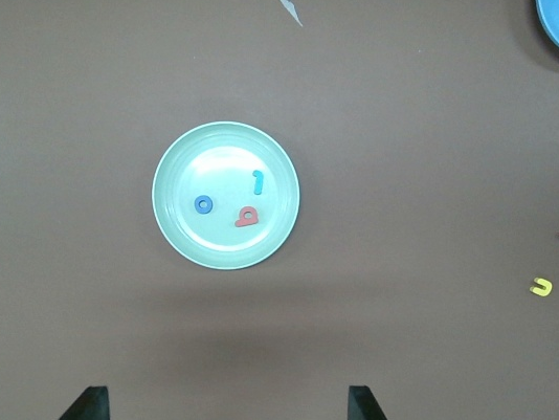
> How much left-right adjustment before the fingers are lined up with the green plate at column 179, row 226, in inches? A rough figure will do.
4 inches to the left
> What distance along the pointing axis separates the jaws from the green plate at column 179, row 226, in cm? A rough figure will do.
About 40 centimetres
